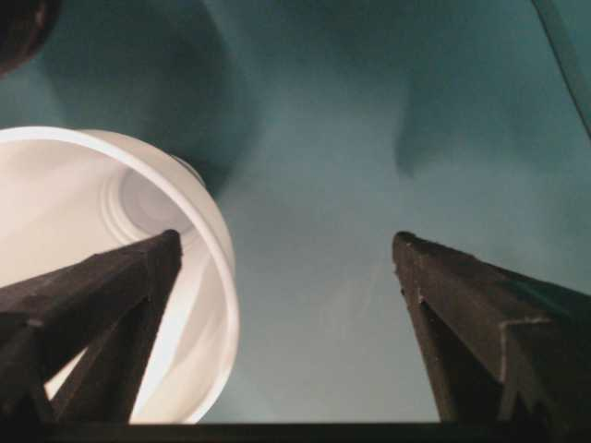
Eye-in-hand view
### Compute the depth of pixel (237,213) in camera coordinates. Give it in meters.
0.193 m

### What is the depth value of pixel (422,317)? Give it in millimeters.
111 mm

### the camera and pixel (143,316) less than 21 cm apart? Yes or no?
Yes

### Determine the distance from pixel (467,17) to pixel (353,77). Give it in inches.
1.5 in

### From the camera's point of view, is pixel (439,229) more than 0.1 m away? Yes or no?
Yes

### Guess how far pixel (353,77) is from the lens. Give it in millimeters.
174 mm

